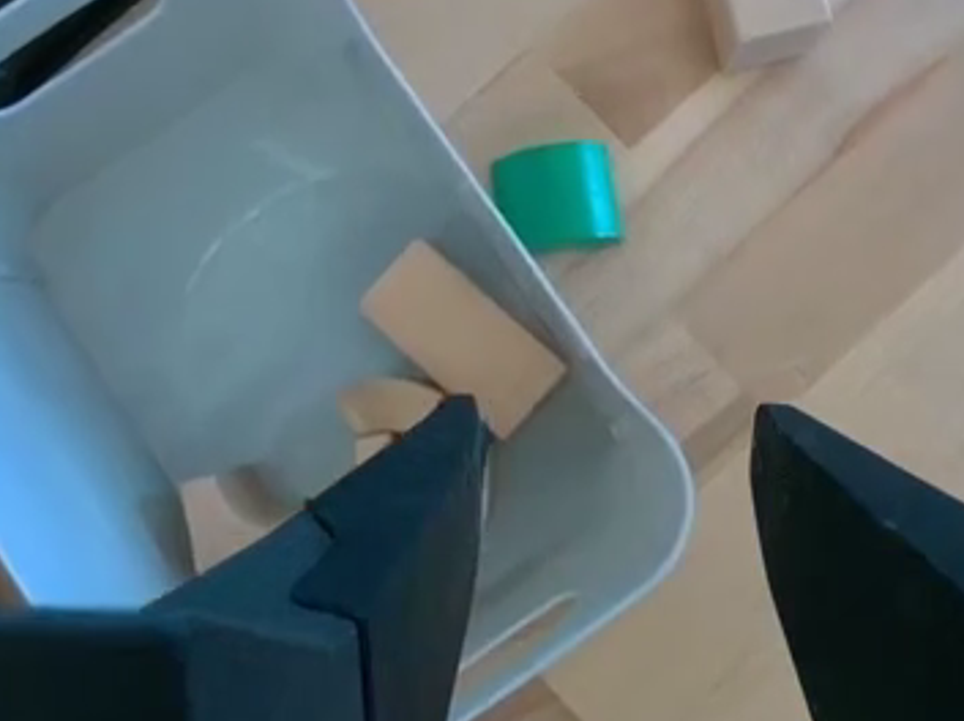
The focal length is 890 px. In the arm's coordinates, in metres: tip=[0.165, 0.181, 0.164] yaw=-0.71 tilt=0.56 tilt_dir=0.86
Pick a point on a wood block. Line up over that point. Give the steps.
Wood block: at (438, 318)
Going straight down, the gripper lands at: (575, 466)
Offset right in the image ≈ -0.041 m
Offset up in the image ≈ 0.042 m
Image right, in the arm's axes = (cos(yaw), sin(yaw)) = (cos(-0.71), sin(-0.71)) = (0.758, -0.652)
Image up, in the arm's axes = (-sin(yaw), cos(yaw)) = (0.652, 0.758)
Move = offset right · image right + offset up · image up = -0.041 · (0.758, -0.652) + 0.042 · (0.652, 0.758) = (-0.004, 0.059) m
Target = tip + move = (0.165, 0.181) + (-0.004, 0.059) = (0.161, 0.240) m
Length of the move = √((-0.004)² + 0.059²) = 0.059 m
Lined up before the move (within 0.02 m)? 0.059 ≥ 0.02, so no
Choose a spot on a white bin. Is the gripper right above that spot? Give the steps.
White bin: at (99, 252)
Going straight down, the gripper lands at: (575, 466)
Offset right in the image ≈ -0.152 m
Offset up in the image ≈ 0.066 m
Image right, in the arm's axes = (cos(yaw), sin(yaw)) = (cos(-0.71), sin(-0.71)) = (0.758, -0.652)
Image up, in the arm's axes = (-sin(yaw), cos(yaw)) = (0.652, 0.758)
Move = offset right · image right + offset up · image up = -0.152 · (0.758, -0.652) + 0.066 · (0.652, 0.758) = (-0.072, 0.149) m
Target = tip + move = (0.165, 0.181) + (-0.072, 0.149) = (0.093, 0.330) m
Length of the move = √((-0.072)² + 0.149²) = 0.165 m
Lined up (within 0.02 m)? 0.165 ≥ 0.02, so no
